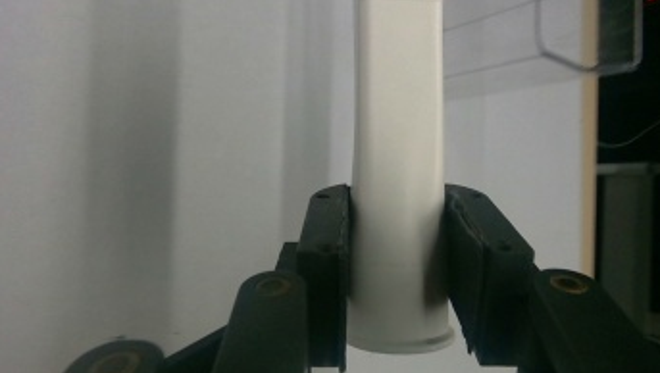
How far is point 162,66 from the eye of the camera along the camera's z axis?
0.148 m

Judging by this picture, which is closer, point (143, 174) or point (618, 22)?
point (143, 174)

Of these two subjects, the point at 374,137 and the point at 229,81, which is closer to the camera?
the point at 374,137

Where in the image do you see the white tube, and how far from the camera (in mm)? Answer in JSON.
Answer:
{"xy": [397, 110], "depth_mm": 88}

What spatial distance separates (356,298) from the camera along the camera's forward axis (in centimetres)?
8.9

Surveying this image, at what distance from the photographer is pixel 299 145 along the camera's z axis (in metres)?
0.180

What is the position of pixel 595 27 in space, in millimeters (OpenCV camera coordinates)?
(113, -67, 170)

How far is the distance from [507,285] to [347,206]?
0.037m

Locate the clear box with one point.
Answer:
[528,24]

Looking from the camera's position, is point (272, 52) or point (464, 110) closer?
point (272, 52)

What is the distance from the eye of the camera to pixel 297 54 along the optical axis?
181 mm

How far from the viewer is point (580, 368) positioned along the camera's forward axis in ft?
0.158

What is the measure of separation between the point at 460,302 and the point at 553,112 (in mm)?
293

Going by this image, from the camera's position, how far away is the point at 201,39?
156 millimetres

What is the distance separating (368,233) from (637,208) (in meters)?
1.705

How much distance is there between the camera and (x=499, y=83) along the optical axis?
18.9cm

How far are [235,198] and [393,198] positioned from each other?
0.299 ft

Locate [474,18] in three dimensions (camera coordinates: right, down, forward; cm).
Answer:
(5.6, -6.5, 15.8)

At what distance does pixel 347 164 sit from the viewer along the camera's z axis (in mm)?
195
